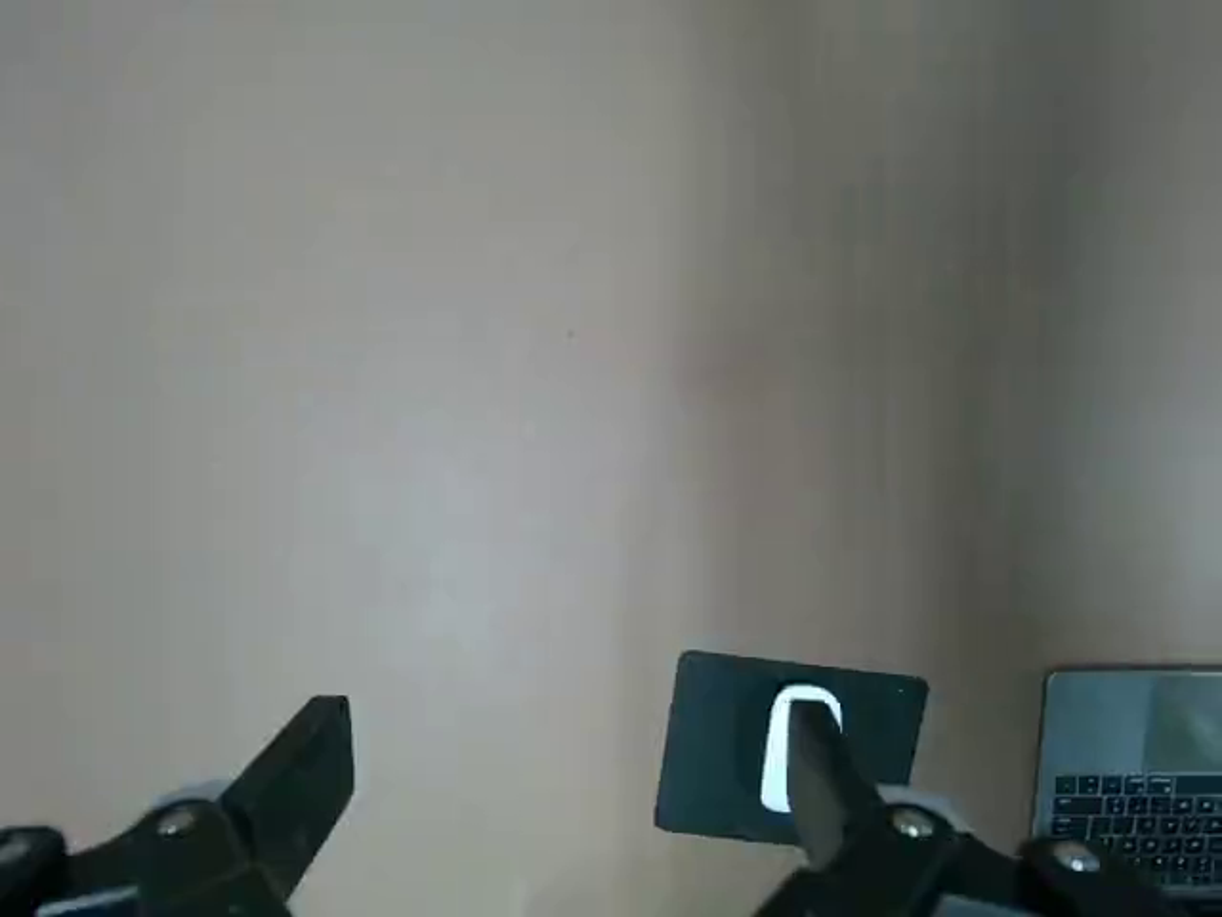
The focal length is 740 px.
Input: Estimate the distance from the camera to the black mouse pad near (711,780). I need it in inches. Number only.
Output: 24.3
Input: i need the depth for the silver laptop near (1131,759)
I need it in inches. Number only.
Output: 24.1
